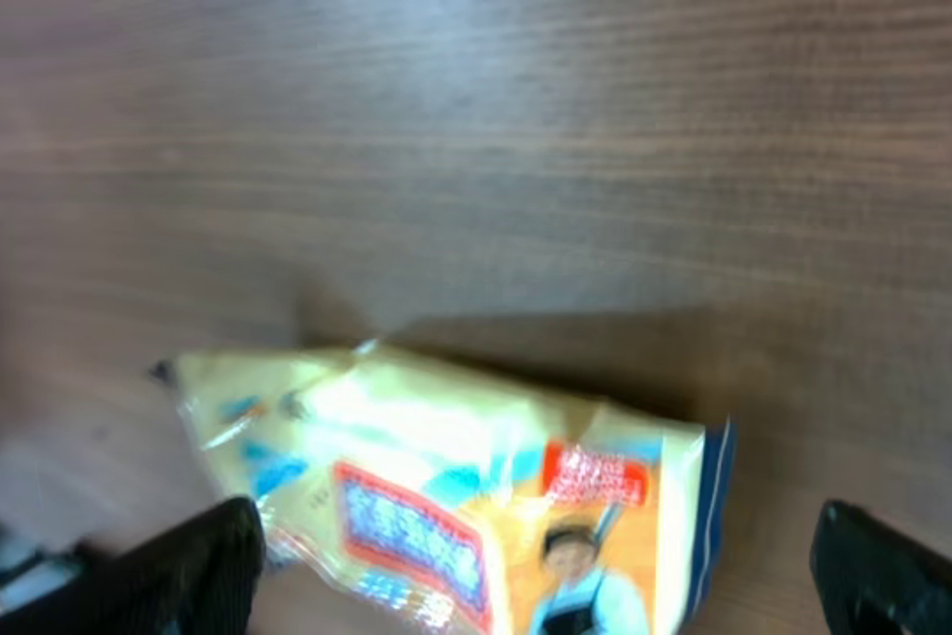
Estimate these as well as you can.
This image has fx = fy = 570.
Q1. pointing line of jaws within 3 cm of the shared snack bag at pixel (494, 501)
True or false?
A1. False

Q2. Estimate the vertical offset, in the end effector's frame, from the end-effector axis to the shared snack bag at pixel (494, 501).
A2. Down: 3.8 cm

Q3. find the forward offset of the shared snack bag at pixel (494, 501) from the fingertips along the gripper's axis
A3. 4.7 cm

